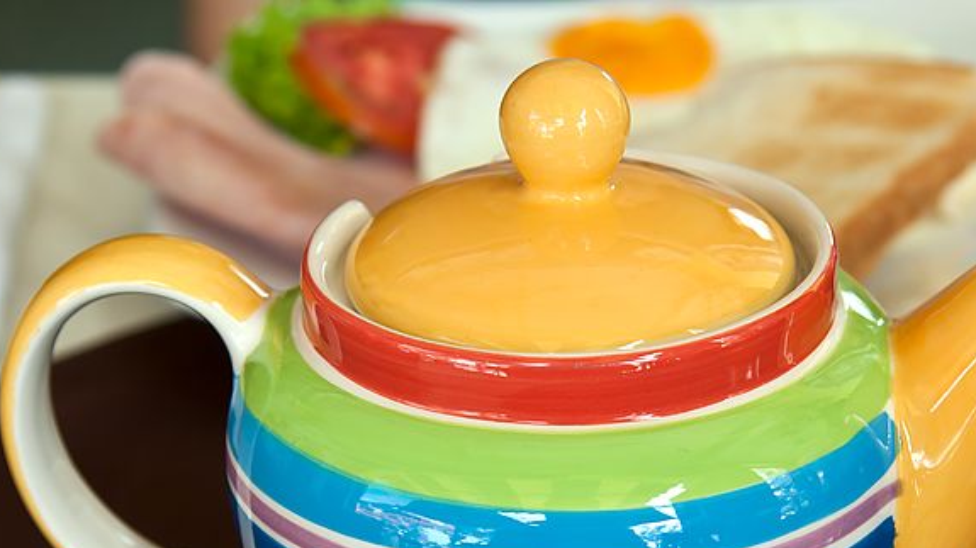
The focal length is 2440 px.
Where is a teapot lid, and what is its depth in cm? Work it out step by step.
Pixel: (567, 236)
Edge pixels: (353, 246), (785, 233)
Apparent span = sqrt((785 - 353)**2 + (246 - 233)**2) = 432 px
Actual span ~ 8.5 cm
Distance = focal length * actual span / apparent span = 2440 * 8.5 / 432 = 48.0 cm
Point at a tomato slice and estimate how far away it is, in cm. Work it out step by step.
Pixel: (370, 73)
Edge pixels: (294, 51), (426, 90)
Apparent span = sqrt((426 - 294)**2 + (90 - 51)**2) = 138 px
Actual span ~ 4.5 cm
Distance = focal length * actual span / apparent span = 2440 * 4.5 / 138 = 79.6 cm
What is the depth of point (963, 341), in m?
0.492
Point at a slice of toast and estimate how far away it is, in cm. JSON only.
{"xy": [847, 134], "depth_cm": 75.0}
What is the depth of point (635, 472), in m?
0.458
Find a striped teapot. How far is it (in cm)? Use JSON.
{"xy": [577, 467], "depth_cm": 45.7}
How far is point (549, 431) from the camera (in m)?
0.460
